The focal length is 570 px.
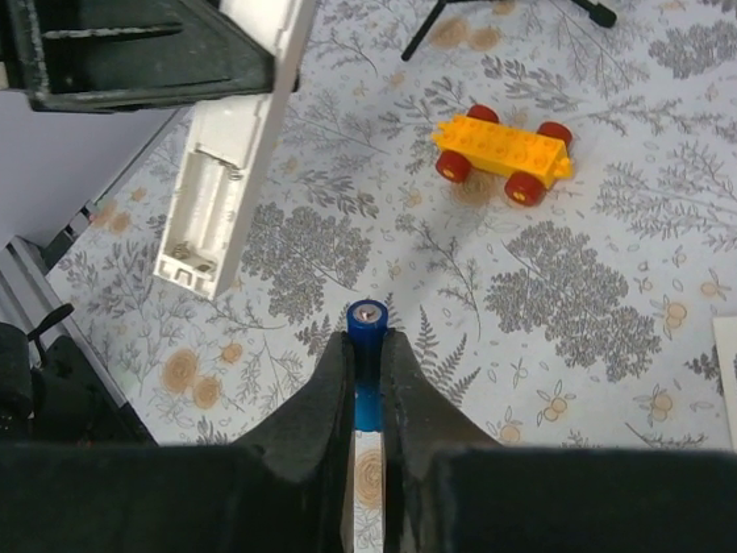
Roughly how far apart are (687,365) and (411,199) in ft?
0.80

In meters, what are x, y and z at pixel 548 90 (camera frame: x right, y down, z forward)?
(0.150, -0.156, 0.472)

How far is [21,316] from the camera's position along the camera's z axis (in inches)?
25.30

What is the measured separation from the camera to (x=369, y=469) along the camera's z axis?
40.2cm

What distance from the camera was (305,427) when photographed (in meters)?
0.09

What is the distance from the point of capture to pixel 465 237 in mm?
447

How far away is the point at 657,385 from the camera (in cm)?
34.8

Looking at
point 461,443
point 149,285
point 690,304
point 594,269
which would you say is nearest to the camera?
point 461,443

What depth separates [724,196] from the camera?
37.7 centimetres

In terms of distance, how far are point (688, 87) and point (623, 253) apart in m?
0.14

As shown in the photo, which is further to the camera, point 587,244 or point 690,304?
point 587,244

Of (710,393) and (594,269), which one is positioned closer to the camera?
(710,393)

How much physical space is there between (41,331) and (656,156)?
1.813 feet

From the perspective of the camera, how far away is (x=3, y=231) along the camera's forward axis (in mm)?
704

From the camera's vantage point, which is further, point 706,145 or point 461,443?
point 706,145

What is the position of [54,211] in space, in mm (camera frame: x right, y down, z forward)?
(-404, -84, 732)

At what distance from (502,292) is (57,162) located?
0.58 metres

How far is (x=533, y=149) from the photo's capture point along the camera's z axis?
1.375 feet

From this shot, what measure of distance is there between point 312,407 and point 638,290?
340 mm

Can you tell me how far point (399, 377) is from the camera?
4.26 inches

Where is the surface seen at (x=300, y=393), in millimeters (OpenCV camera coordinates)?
(-12, 21, 101)

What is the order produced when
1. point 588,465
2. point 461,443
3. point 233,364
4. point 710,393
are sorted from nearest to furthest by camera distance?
1. point 588,465
2. point 461,443
3. point 710,393
4. point 233,364

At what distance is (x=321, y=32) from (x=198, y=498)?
0.66m
